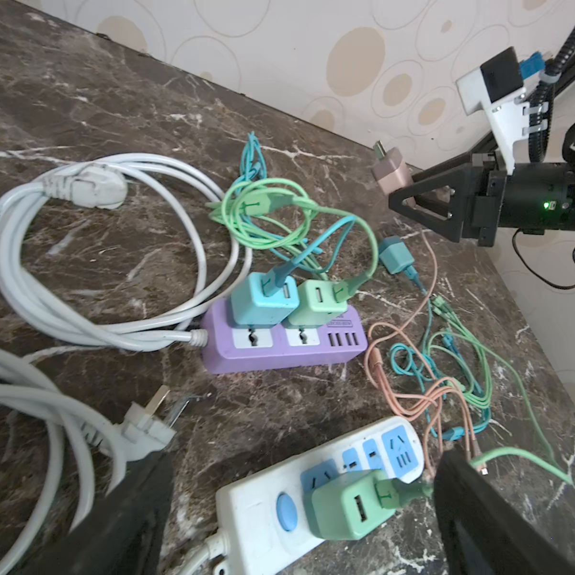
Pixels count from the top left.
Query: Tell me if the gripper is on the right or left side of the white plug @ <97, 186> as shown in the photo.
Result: right
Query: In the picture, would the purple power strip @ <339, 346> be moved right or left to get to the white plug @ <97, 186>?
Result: left
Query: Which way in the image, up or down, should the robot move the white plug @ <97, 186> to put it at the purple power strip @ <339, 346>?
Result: down
